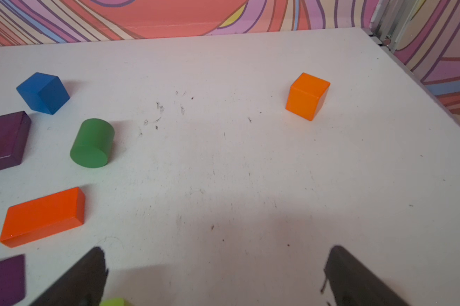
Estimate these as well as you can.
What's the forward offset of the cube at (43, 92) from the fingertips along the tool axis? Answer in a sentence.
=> The forward distance from the fingertips along the gripper's pointing direction to the cube at (43, 92) is 17.4 cm.
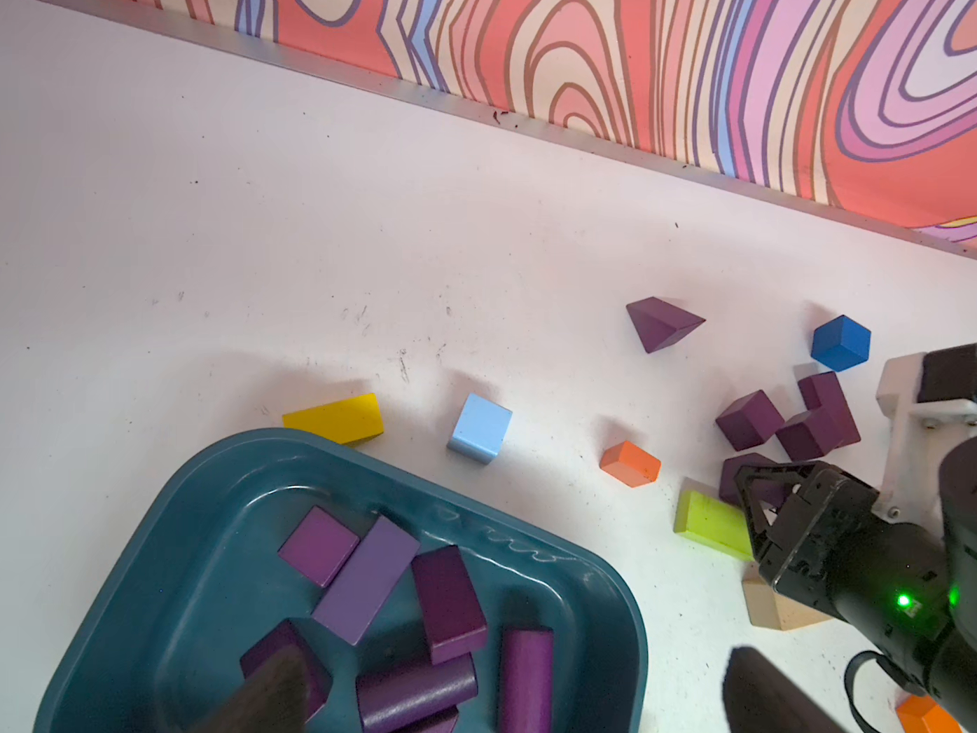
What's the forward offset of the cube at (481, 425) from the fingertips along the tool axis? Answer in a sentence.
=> The forward distance from the fingertips along the gripper's pointing direction to the cube at (481, 425) is 19.1 cm.
